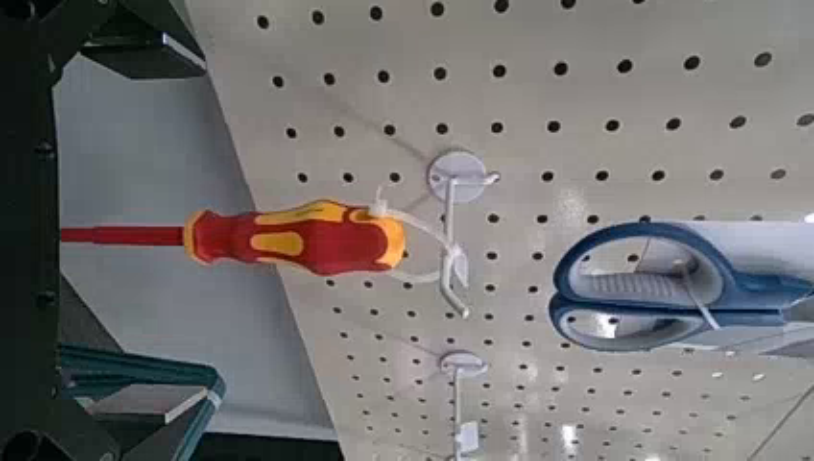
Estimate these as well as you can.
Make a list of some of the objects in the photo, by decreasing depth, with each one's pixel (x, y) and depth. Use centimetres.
- white perforated pegboard: [592, 114]; 20.9 cm
- white metal hook: [452, 258]; 18.5 cm
- red yellow screwdriver: [325, 237]; 17.3 cm
- blue handled scissors: [638, 312]; 16.4 cm

